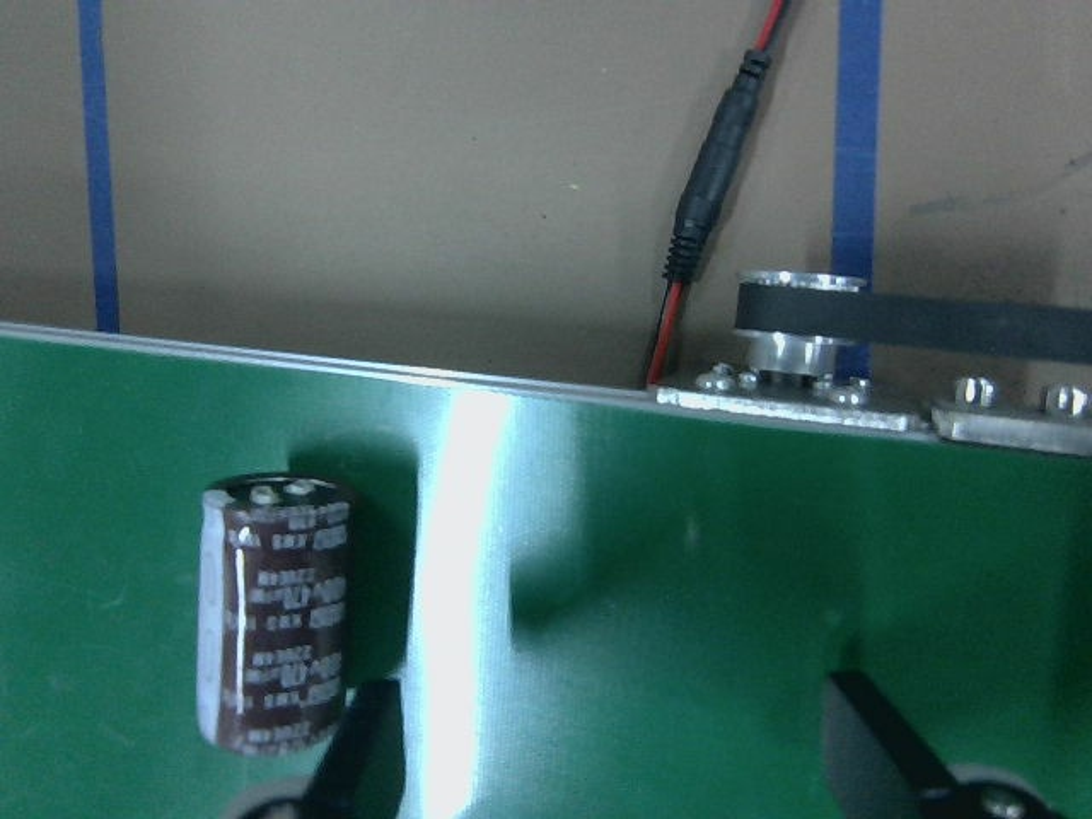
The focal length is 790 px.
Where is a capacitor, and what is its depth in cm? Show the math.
Position in the image: (275, 529)
Edges: (267, 755), (277, 474)
Span in the image = √((277 - 267)² + (755 - 474)²) = 281 px
Physical span ≈ 6.0 cm
Depth = focal length × physical span / span in the image = 790 × 6.0 / 281 = 16.9 cm
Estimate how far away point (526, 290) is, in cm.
23.0
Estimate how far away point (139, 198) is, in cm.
26.8
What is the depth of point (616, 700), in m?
0.165
